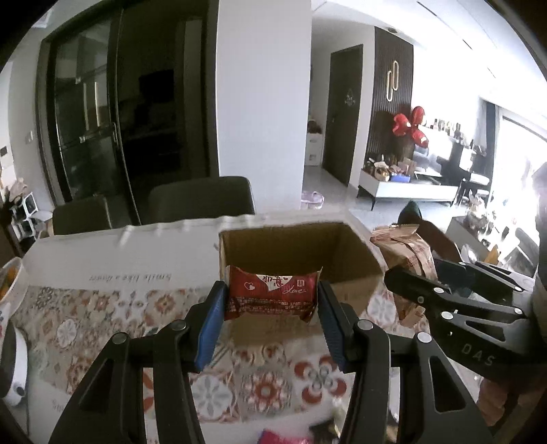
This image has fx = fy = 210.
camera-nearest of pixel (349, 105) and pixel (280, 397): Pixel (280, 397)
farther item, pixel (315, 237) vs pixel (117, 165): Pixel (117, 165)
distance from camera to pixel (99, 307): 346 millimeters
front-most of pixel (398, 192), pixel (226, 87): Pixel (226, 87)
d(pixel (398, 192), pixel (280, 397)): 2557 millimeters
